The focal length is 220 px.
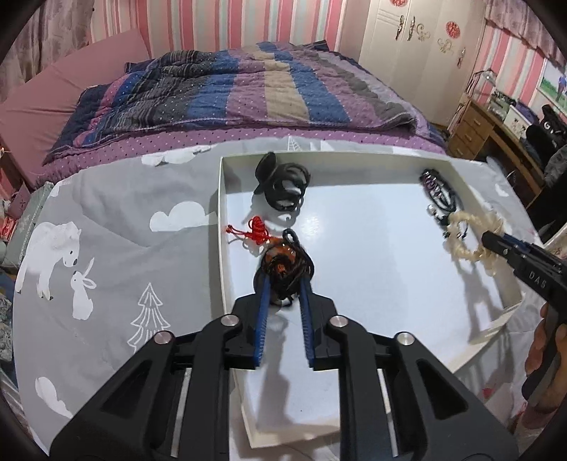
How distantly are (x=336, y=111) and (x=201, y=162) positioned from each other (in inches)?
29.30

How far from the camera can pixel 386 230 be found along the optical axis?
211mm

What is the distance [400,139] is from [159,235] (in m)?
0.993

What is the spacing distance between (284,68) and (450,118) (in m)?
2.437

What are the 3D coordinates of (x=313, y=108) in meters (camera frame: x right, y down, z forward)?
(0.123, -0.471, 0.783)

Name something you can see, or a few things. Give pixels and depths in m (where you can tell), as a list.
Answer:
- red knotted charm (253,231): 0.185 m
- full ring (471,234)
- grey bedspread (117,255): 0.167 m

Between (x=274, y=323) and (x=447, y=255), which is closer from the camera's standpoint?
(x=274, y=323)

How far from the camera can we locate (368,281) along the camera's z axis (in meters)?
0.179

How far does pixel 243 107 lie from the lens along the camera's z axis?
29.90 inches

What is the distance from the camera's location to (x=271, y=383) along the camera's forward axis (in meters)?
0.127

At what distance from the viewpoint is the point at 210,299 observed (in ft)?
0.524

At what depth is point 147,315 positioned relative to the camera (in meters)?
0.143

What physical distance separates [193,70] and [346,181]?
1.331 metres

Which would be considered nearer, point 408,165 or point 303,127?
point 408,165

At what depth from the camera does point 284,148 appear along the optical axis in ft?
0.858

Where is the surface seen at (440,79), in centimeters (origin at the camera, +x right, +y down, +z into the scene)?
(180.5, -168.3, 157.3)

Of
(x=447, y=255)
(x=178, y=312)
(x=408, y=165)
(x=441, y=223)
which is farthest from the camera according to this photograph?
(x=408, y=165)

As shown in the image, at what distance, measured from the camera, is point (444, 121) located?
2.054m
